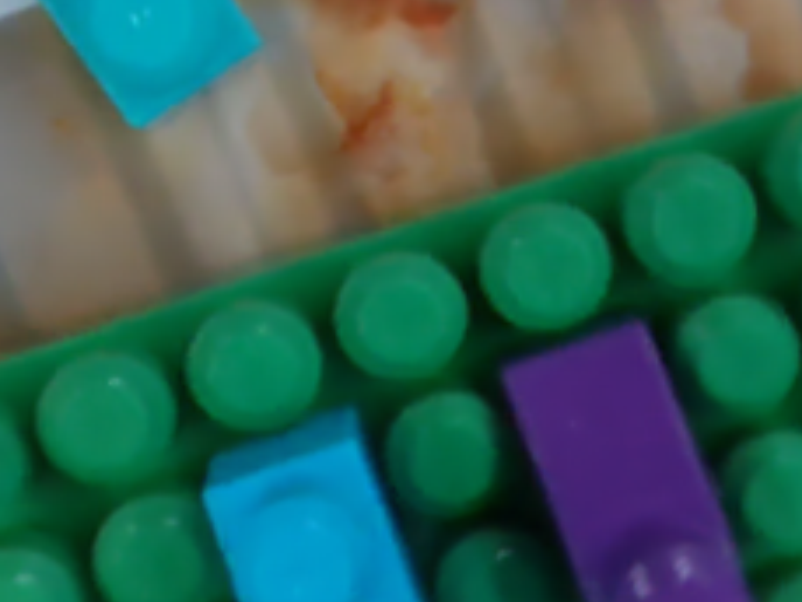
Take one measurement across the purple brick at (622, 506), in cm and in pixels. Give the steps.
Physical size ~ 3.1 cm
Edge pixels: (562, 530), (706, 475)
Size in pixels = sqrt((706 - 562)**2 + (530 - 475)**2) = 154 px
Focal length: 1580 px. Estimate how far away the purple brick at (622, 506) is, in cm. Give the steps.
Depth = focal length * physical size / size in pixels = 1580 * 3.1 / 154 = 31.8 cm
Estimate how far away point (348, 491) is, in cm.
30.7
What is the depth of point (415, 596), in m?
0.322
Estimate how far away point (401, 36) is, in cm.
35.9
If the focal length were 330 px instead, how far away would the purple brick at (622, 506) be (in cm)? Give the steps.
Depth = focal length * physical size / size in pixels = 330 * 3.1 / 154 = 6.6 cm
